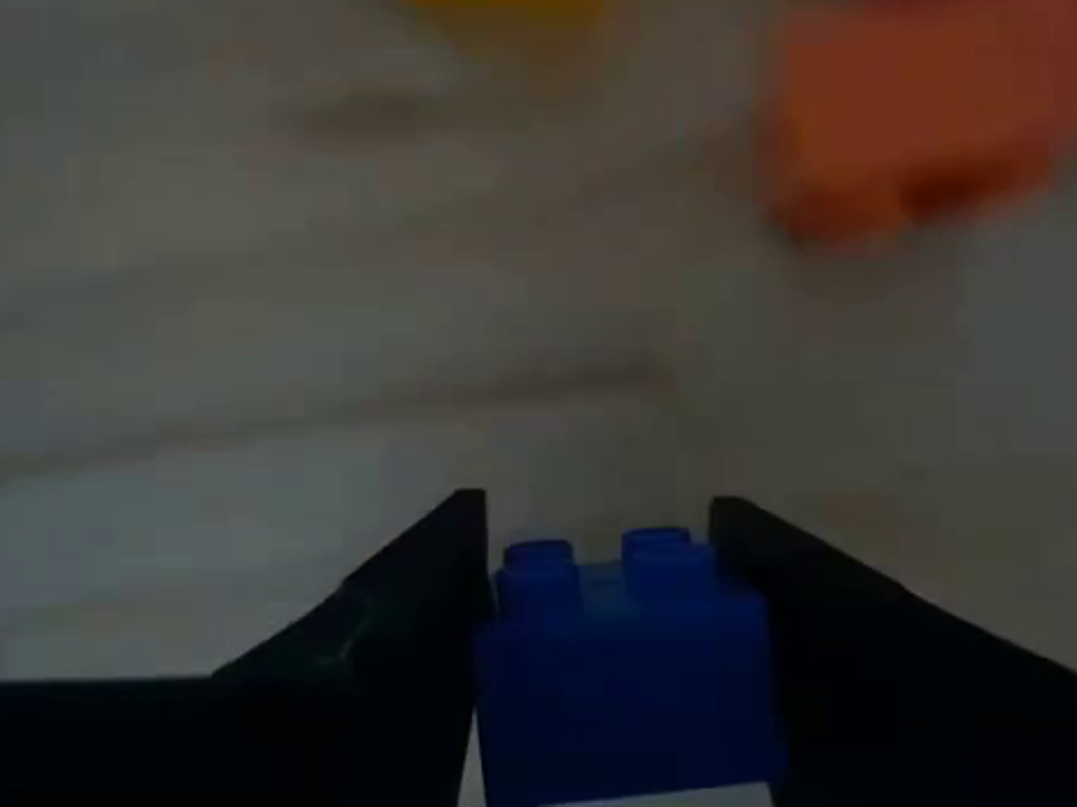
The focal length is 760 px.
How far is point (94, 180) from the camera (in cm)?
13.6
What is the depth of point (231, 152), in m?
0.131
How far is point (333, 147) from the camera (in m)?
0.127
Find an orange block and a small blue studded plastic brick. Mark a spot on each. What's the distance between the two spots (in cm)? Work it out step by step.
Orange block: at (938, 96), depth ≈ 8.3 cm
Small blue studded plastic brick: at (624, 647), depth ≈ 7.7 cm
Gap in the image plane ≈ 6.9 cm
Depth gap = 8.3 − 7.7 = 0.6 cm
Total distance = √(gap in the image plane² + depth gap²) = √(6.9² + 0.6²) = 6.9 cm
